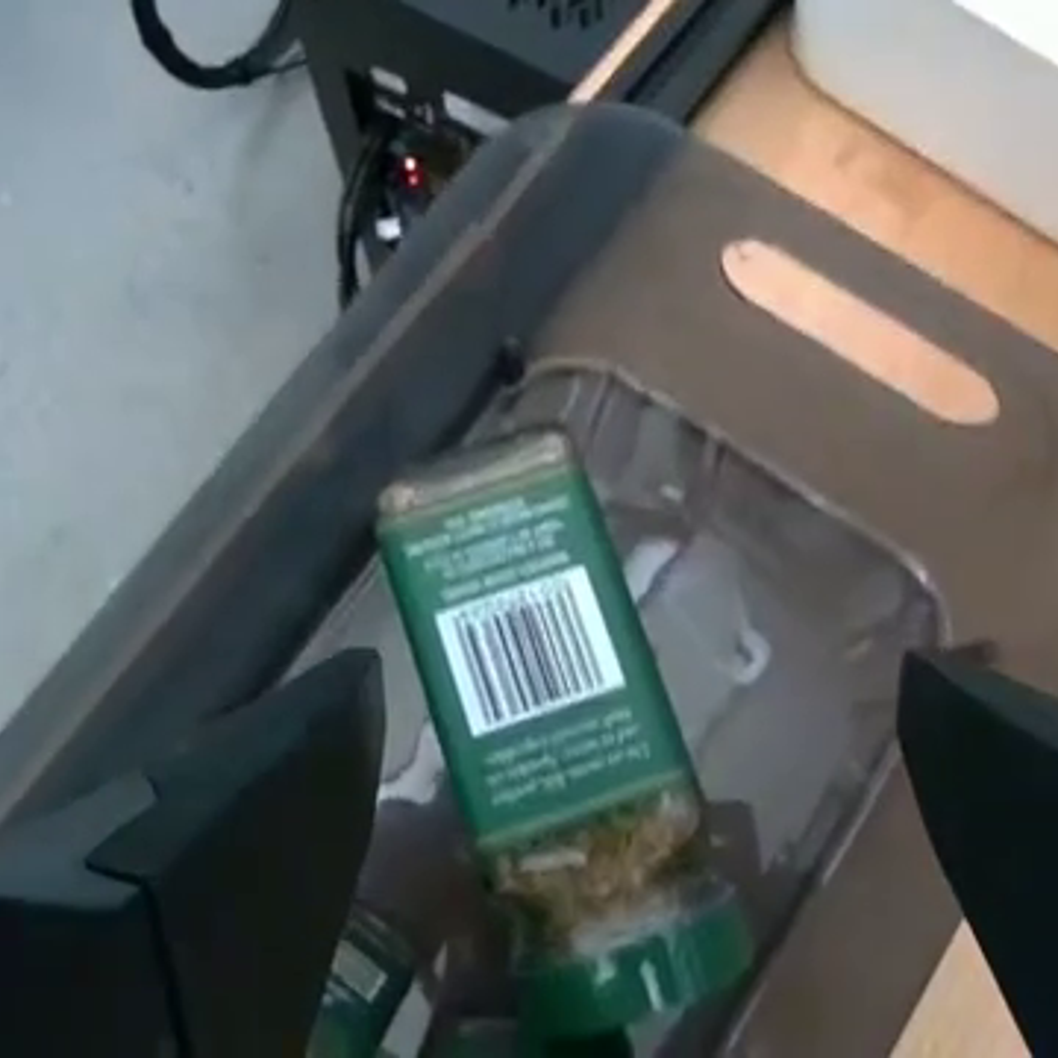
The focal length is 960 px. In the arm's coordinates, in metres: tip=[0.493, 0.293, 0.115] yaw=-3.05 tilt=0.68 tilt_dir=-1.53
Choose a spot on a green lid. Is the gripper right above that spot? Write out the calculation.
Green lid: pixel (680, 959)
Spot straight below the gripper: (593, 757)
Gap right in the image ≈ 0.015 m
Gap up in the image ≈ -0.034 m
Image right, in the arm's axes = (cos(yaw), sin(yaw)) = (cos(-3.05), sin(-3.05)) = (-0.996, -0.091)
Image up, in the arm's axes = (-sin(yaw), cos(yaw)) = (0.091, -0.996)
Move = gap right · image right + gap up · image up = 0.015 · (-0.996, -0.091) + (-0.034) · (0.091, -0.996) = (-0.018, 0.032) m
Goal = tip + move = (0.493, 0.293) + (-0.018, 0.032) = (0.475, 0.325) m
Distance to move = √((-0.018)² + 0.032²) = 0.037 m
Lined up (within 0.02 m)? 0.037 ≥ 0.02, so no
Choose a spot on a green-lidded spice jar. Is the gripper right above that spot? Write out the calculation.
Green-lidded spice jar: pixel (551, 703)
Spot straight below the gripper: (593, 757)
Gap right in the image ≈ -0.008 m
Gap up in the image ≈ 0.009 m
Image right, in the arm's axes = (cos(yaw), sin(yaw)) = (cos(-3.05), sin(-3.05)) = (-0.996, -0.091)
Image up, in the arm's axes = (-sin(yaw), cos(yaw)) = (0.091, -0.996)
Move = gap right · image right + gap up · image up = -0.008 · (-0.996, -0.091) + 0.009 · (0.091, -0.996) = (0.009, -0.008) m
Goal = tip + move = (0.493, 0.293) + (0.009, -0.008) = (0.502, 0.285) m
Distance to move = √(0.009² + (-0.008)²) = 0.012 m
Lined up (within 0.02 m)? 0.012 < 0.02, so yes
